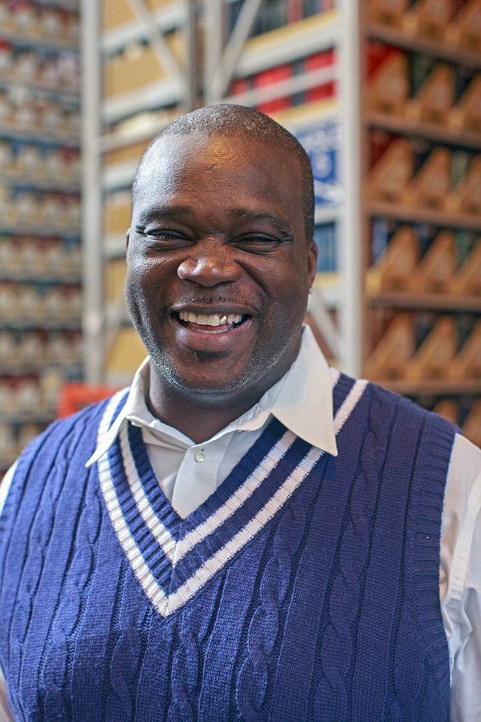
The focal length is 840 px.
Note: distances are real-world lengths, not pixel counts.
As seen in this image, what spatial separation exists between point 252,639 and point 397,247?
2.38m

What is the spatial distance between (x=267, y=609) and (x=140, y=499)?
252mm

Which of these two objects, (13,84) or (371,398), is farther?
(13,84)

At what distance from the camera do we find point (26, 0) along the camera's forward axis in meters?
5.46

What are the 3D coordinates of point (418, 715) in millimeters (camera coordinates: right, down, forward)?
(217, 432, 1023)

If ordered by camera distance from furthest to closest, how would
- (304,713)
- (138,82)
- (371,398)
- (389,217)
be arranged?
(138,82)
(389,217)
(371,398)
(304,713)

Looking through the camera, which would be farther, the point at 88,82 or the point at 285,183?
the point at 88,82

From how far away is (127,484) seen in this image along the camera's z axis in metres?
1.22

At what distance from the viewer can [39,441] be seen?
1.38 meters

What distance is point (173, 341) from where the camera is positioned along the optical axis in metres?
1.10

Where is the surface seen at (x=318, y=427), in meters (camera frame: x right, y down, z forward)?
(0.11, 0.09, 1.16)

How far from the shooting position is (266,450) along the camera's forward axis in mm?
1166

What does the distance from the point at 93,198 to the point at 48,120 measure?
1468 mm

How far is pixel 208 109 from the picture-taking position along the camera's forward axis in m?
1.15

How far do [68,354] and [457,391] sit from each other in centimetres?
306

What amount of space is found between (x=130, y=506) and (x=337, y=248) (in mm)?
2090

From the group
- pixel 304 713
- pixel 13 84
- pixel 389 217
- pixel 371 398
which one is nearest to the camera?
pixel 304 713

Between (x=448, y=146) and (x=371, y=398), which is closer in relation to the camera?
(x=371, y=398)

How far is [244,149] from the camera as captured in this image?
1.08 meters

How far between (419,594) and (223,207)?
0.54 m

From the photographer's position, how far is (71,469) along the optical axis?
4.24 feet

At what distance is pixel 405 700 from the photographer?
1014 millimetres

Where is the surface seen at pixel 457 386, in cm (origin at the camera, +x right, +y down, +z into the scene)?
(90, 10, 350)
